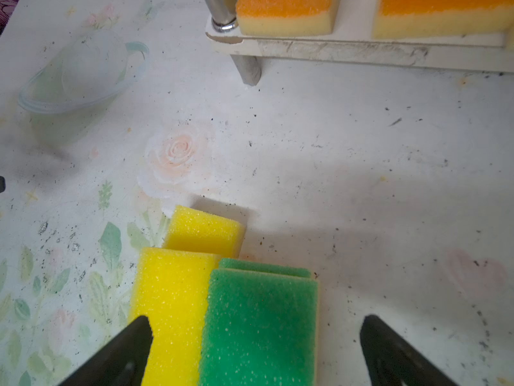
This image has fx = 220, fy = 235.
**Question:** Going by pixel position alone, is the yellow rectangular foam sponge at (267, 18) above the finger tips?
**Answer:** Yes.

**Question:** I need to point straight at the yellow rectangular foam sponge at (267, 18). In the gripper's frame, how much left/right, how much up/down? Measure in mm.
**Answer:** 6 millimeters right, then 127 millimeters up.

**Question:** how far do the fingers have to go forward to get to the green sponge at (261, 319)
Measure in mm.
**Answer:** ~23 millimeters.

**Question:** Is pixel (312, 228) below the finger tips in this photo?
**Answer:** No.

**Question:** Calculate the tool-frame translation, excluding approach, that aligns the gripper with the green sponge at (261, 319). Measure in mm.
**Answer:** 2 millimeters right, then 27 millimeters down.

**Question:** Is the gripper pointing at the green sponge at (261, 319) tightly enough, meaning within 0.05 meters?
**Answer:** Yes.

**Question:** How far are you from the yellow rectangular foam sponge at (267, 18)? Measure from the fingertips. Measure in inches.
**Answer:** ~7.0 inches.

